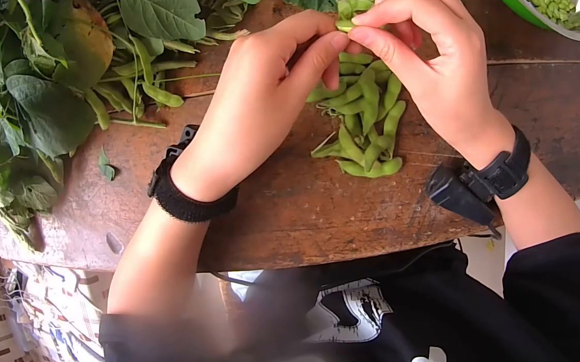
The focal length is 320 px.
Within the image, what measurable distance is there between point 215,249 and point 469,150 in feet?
0.812

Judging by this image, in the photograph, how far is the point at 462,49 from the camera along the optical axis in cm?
15.3

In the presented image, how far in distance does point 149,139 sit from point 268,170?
0.129 metres

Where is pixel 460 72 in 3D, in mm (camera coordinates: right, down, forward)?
(103, -64, 163)

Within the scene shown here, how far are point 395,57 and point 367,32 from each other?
0.080 ft

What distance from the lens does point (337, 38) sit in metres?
0.188

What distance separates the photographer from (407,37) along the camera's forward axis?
193mm

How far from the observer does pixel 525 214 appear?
22.6cm

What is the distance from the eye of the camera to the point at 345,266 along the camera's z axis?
16.08 inches

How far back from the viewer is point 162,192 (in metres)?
0.205

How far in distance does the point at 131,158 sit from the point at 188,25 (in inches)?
5.88

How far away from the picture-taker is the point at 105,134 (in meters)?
0.306

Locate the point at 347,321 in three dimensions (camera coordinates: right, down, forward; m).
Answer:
(0.055, 0.142, 0.293)

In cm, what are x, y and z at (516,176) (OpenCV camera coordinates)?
(17.5, 0.2, 20.1)

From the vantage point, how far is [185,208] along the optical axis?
0.664ft

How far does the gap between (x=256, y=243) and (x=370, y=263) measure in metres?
0.175

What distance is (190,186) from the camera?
201mm
